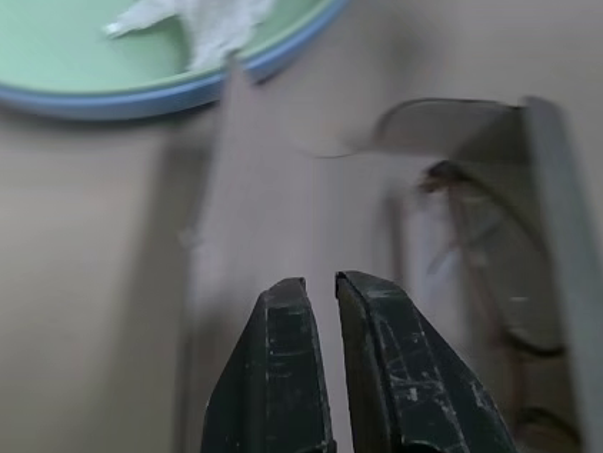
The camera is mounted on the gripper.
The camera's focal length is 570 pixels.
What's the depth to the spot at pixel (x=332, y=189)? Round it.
Approximately 7 inches
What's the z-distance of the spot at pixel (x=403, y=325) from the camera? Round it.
Approximately 3 inches
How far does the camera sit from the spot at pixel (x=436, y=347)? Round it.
Approximately 3 inches
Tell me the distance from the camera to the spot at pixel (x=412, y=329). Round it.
Approximately 3 inches
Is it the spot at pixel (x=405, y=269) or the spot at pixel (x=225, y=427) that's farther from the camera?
The spot at pixel (x=405, y=269)
